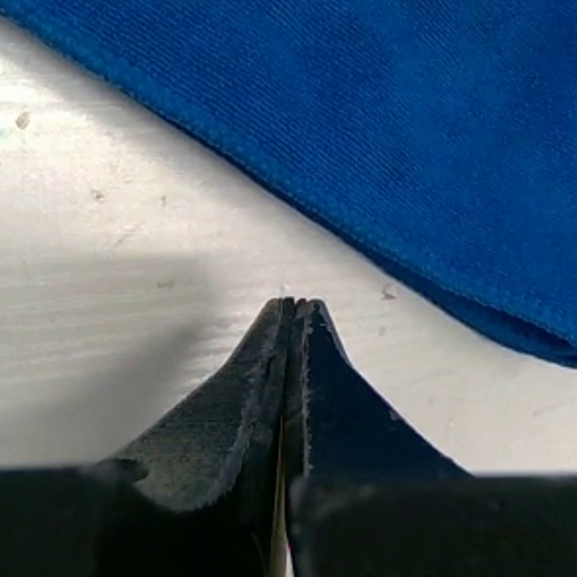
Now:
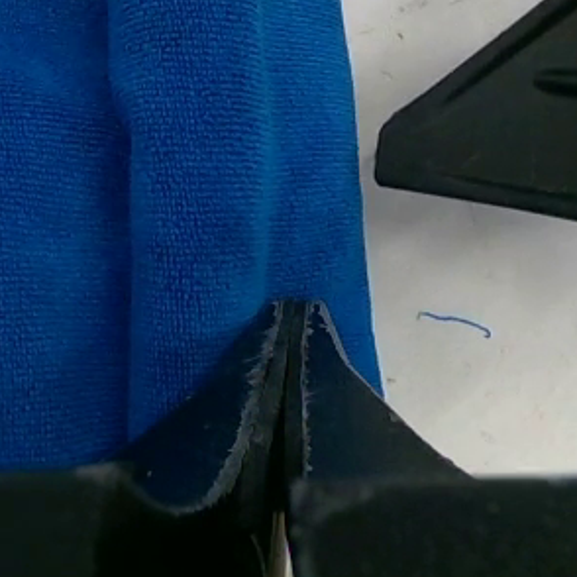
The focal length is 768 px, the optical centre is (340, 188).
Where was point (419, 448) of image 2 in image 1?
on the gripper
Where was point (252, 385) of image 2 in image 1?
on the gripper
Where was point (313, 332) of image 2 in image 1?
on the gripper
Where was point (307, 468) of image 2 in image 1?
on the gripper
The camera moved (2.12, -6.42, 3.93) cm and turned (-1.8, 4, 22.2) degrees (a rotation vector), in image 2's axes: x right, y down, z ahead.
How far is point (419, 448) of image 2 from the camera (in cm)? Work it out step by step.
Match in image 1: it moves with the camera, so can't triangulate
Depth ≈ 8.1 cm
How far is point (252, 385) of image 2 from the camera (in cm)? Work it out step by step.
Match in image 1: it moves with the camera, so can't triangulate
Depth ≈ 9.9 cm
